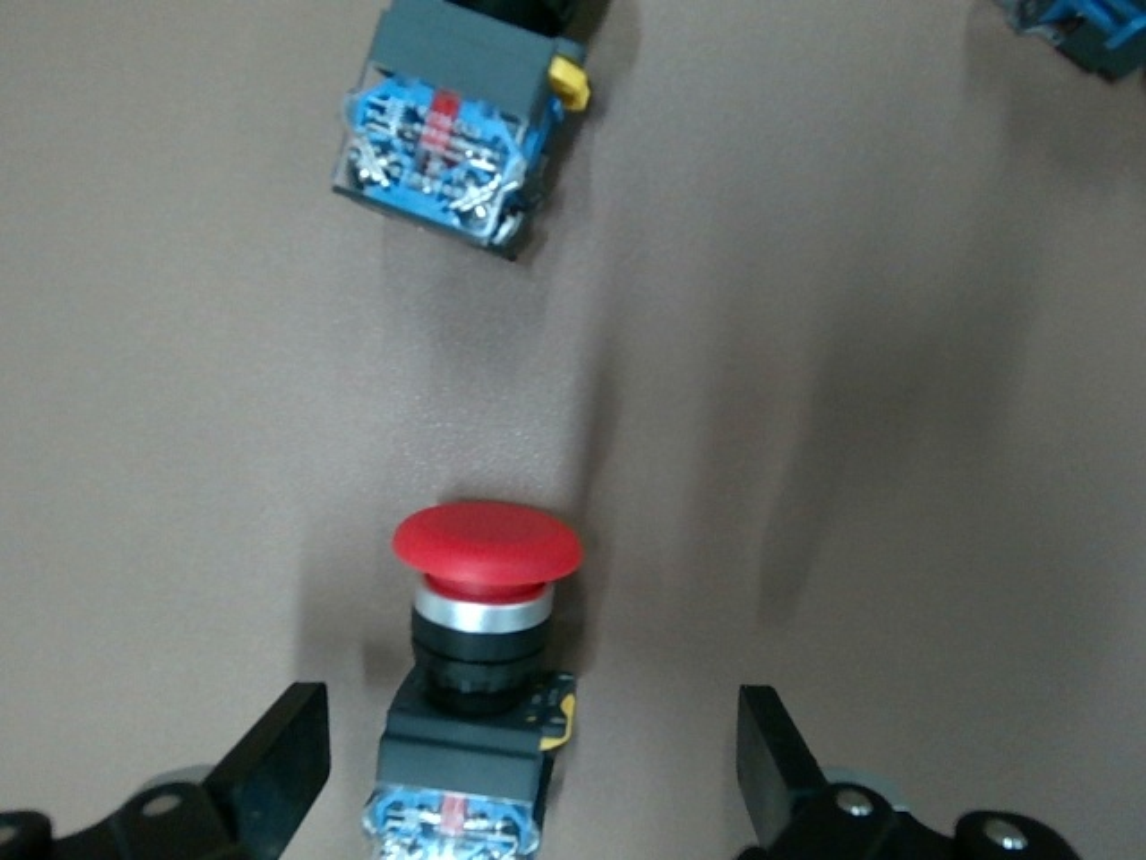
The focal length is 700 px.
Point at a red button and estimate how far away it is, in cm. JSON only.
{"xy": [478, 550], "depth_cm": 13.2}
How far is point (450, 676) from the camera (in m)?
0.137
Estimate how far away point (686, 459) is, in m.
0.160
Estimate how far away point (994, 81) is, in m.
0.151
